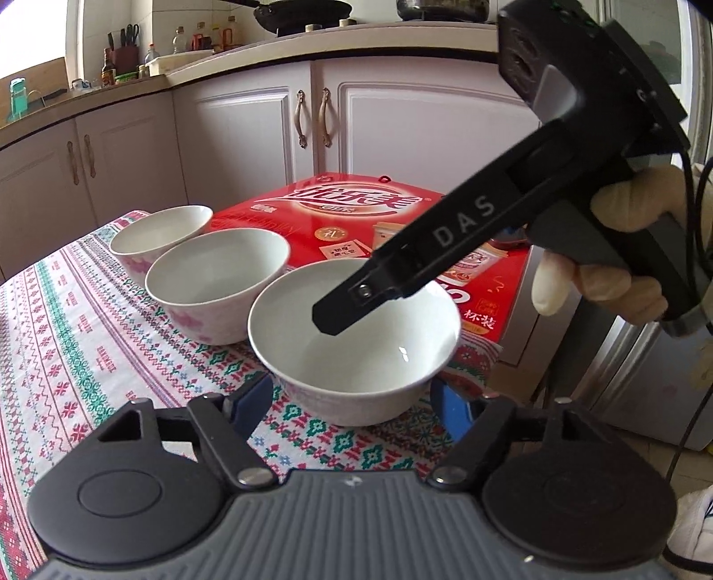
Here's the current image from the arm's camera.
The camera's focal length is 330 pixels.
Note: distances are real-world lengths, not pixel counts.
Report the point-to-point distance between the spot at (142, 122) and the spot at (413, 412). Estimated: 1177 mm.
Could you figure out which of the spot at (109, 238) and the spot at (301, 130) is farther away? The spot at (301, 130) is the farther one.
In this picture, how far from the camera is the spot at (538, 356)? 724 mm.
Estimate depth: the spot at (596, 195). Maybe 99 mm.
Roughly how far is the spot at (372, 147) from the spot at (301, 130) in the actual scene? Around 183 mm.
How far away from the viewer does the spot at (142, 122) sit? Approximately 827 mm.
Distance from camera: which is greater, the spot at (413, 412) or the spot at (372, 147)? The spot at (372, 147) lies farther out.
If I drew a straight line from the spot at (538, 356) to the spot at (109, 238), how long would it be? roughly 922 mm
